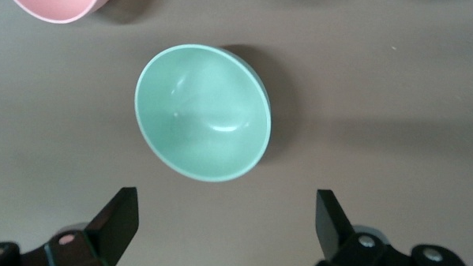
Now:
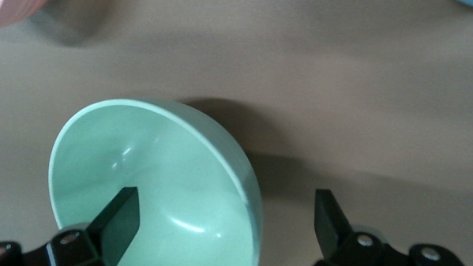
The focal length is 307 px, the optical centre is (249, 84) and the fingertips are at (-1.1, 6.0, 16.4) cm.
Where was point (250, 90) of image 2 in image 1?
[254, 36]
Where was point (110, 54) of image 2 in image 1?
[156, 26]
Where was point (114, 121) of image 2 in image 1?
[174, 62]
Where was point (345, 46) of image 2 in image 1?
[308, 1]
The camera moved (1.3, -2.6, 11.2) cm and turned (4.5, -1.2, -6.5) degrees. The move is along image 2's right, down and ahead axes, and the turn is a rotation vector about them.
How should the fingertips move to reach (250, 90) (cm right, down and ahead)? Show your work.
Same point in image 1: (254, 36)
Lens distortion: small
Corrected for the turn = (254, 36) rotated by (-4.5, 1.2, 6.5) degrees = (264, 62)
Disparity in y = 62 − 90 = -28 px
Pixels from centre = 62 − 84 = -22 px
Depth = (focal length × move down − pixels from centre × move ahead) / disparity = (307 × (-2.6) − (-22) × 11.2) / (-28) = (-798.2 − (-246.4)) / (-28) = -551.8 / (-28) = 19.7 cm
Right of the camera = (x − centre x) × depth / focal length = (250 − 249) × 19.7 / 307 = 0.1 cm
Down from the camera = (y − centre y) × depth / focal length = (90 − 84) × 19.7 / 307 = 0.4 cm
From the fingertips = (right, down, depth) − fingertips = (0.1, 0.4, 19.7) − (-1.1, 6.0, 16.4) = (1.2, -5.6, 3.3) cm
Between the fingers? no
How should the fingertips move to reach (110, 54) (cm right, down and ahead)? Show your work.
Same point in image 1: (156, 26)
Lens distortion: small
Corrected for the turn = (156, 26) rotated by (-4.5, 1.2, 6.5) degrees = (170, 41)
Disparity in x = 170 − 110 = 60 px
Pixels from centre = 170 − 249 = -79 px
Depth = (focal length × move right − pixels from centre × move ahead) / disparity = (307 × 1.3 − (-79) × 11.2) / 60 = (399.1 − (-884.8)) / 60 = 1283.9 / 60 = 21.4 cm
Right of the camera = (x − centre x) × depth / focal length = (110 − 249) × 21.4 / 307 = -9.7 cm
Down from the camera = (y − centre y) × depth / focal length = (54 − 84) × 21.4 / 307 = -2.1 cm
From the fingertips = (right, down, depth) − fingertips = (-9.7, -2.1, 21.4) − (-1.1, 6.0, 16.4) = (-8.6, -8.1, 5.0) cm
Between the fingers? no
